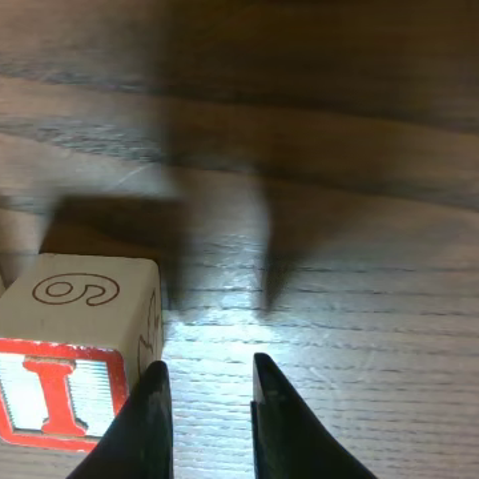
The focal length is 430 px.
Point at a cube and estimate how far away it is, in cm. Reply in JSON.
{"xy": [65, 341], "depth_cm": 8.0}
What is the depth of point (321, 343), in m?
0.11
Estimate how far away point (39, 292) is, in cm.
9.2
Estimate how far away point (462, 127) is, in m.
0.08
